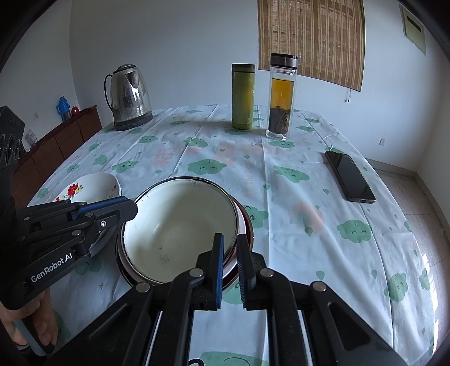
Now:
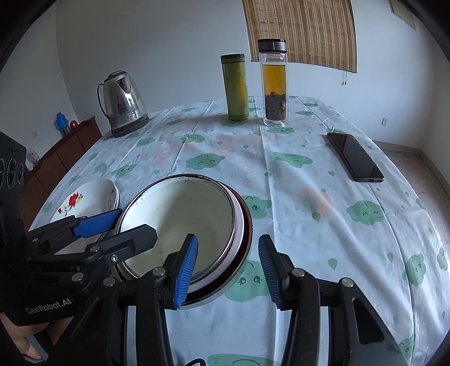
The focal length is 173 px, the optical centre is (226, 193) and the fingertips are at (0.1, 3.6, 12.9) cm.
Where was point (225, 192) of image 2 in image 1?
[230, 199]
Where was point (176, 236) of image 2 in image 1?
[176, 234]
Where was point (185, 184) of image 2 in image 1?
[190, 187]
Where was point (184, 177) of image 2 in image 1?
[190, 179]
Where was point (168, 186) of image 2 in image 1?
[173, 187]
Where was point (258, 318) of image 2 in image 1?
[250, 320]
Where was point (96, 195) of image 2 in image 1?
[97, 188]
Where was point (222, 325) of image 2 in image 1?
[216, 324]
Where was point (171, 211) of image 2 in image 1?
[173, 210]
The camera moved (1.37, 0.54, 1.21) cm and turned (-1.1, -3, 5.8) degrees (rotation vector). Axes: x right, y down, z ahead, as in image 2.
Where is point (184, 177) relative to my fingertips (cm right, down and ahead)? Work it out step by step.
Match in image 1: (190, 179)
Lens distortion: too large to triangulate
Depth ≈ 16.5 cm
Right of the camera ≈ -4.2 cm
Down from the camera ≈ -1.6 cm
Offset = (right, down, depth) - fingertips = (-4.2, -1.6, 16.5) - (0.1, 3.6, 12.9) = (-4.3, -5.2, 3.6) cm
If I closed now, would that point be between the fingertips? no
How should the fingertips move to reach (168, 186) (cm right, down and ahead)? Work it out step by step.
Match in image 1: (173, 187)
Lens distortion: too large to triangulate
Depth ≈ 16.6 cm
Right of the camera ≈ -5.9 cm
Down from the camera ≈ -0.7 cm
Offset = (right, down, depth) - fingertips = (-5.9, -0.7, 16.6) - (0.1, 3.6, 12.9) = (-6.0, -4.3, 3.7) cm
If I closed now, would that point be between the fingertips? no
